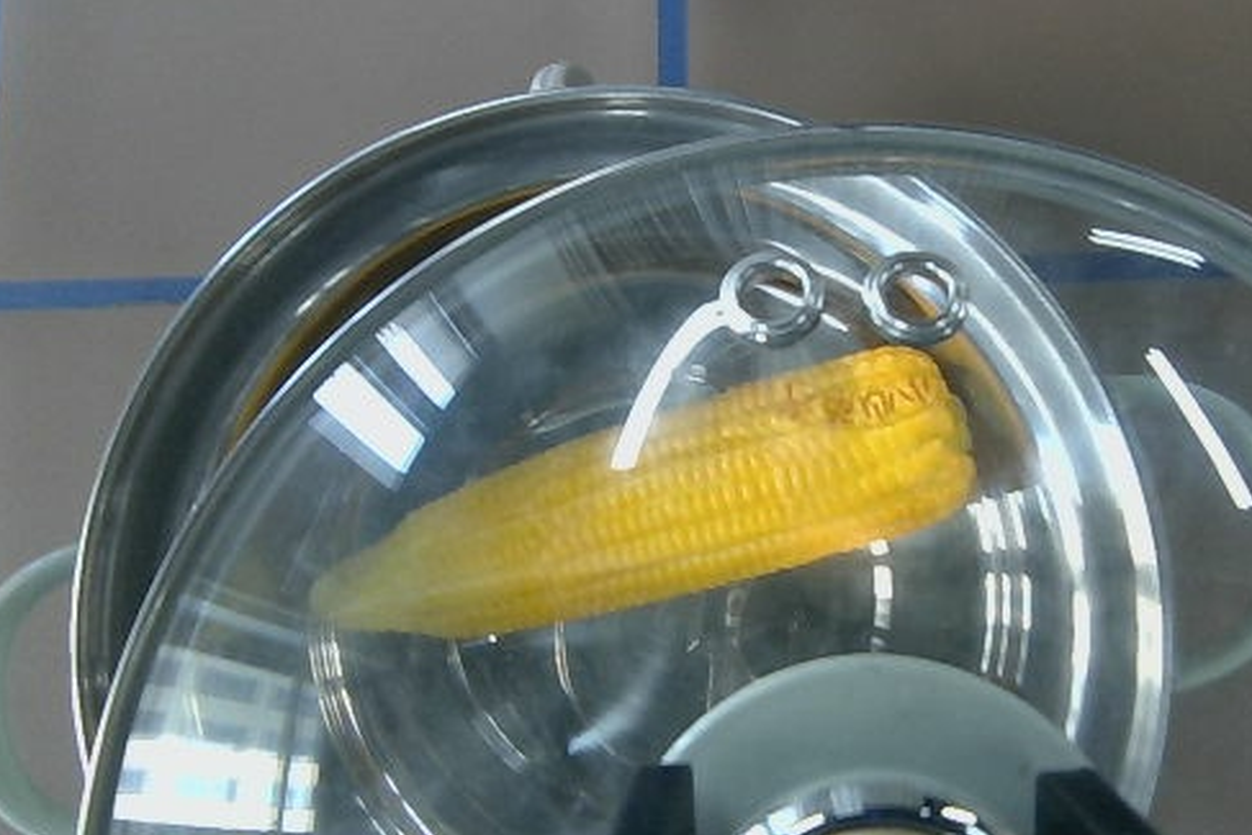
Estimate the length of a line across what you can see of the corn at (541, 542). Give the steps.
Actual size ≈ 12.3 cm
Endpoints: (314, 610), (962, 418)
Apparent size = √((962 - 314)² + (610 - 418)²) = 676 px
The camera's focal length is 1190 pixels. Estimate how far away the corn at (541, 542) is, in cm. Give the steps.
Distance = focal length · actual size / apparent size = 1190 · 12.3 / 676 = 21.7 cm
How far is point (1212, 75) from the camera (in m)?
0.40
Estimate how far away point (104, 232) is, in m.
0.41
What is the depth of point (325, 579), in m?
0.21
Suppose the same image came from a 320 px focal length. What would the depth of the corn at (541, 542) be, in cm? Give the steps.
Distance = focal length · actual size / apparent size = 320 · 12.3 / 676 = 5.8 cm
